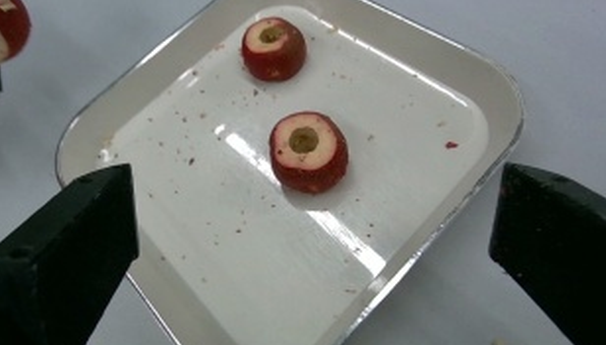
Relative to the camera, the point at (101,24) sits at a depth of 247 mm.
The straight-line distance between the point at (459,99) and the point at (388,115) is 29 mm.
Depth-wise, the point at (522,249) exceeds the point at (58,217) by 22 mm.
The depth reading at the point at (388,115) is 179 mm.
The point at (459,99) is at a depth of 177 mm.
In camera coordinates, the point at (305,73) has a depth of 196 mm.
